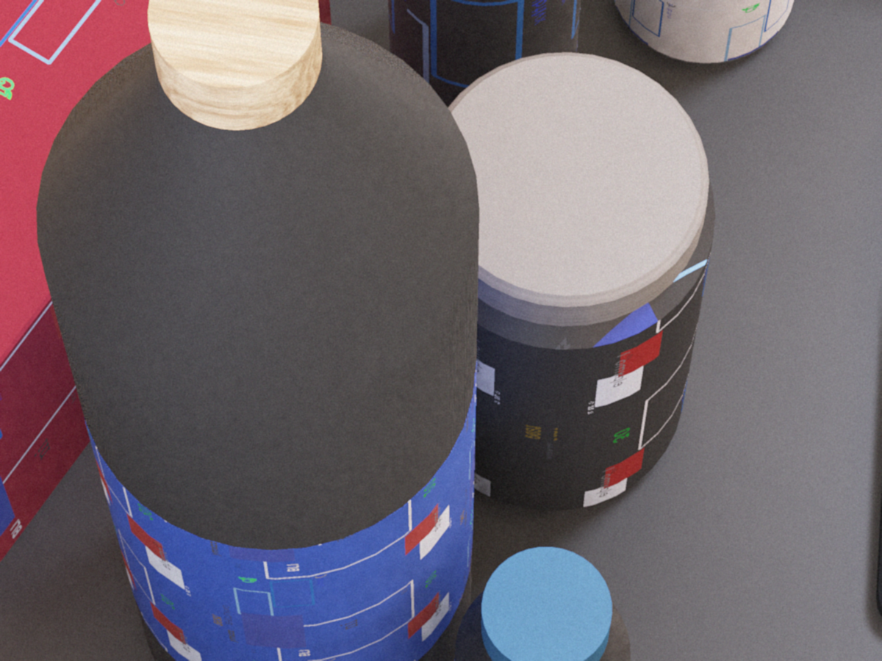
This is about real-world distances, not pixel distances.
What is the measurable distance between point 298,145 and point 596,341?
184 mm

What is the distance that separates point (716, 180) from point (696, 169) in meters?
0.15

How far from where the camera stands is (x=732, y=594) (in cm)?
83.4

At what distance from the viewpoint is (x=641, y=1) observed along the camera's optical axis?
87.8 centimetres

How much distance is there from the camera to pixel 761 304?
0.87 metres

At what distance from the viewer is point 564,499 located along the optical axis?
2.725 ft

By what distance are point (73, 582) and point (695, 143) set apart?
0.710 ft

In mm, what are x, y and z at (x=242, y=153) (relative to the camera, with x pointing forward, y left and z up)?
(565, 36, 32)

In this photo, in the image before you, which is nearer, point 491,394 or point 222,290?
point 222,290

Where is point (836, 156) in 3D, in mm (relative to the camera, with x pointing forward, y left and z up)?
(887, -112, 49)

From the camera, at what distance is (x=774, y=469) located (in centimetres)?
84.9

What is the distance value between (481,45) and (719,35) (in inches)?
3.20

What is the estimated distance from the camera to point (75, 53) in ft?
2.60

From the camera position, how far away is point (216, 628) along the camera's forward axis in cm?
73.4

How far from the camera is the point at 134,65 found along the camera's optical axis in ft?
1.96

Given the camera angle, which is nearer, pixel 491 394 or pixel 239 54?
pixel 239 54

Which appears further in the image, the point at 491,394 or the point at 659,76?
the point at 659,76

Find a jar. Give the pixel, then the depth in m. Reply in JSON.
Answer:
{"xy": [581, 275], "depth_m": 0.724}
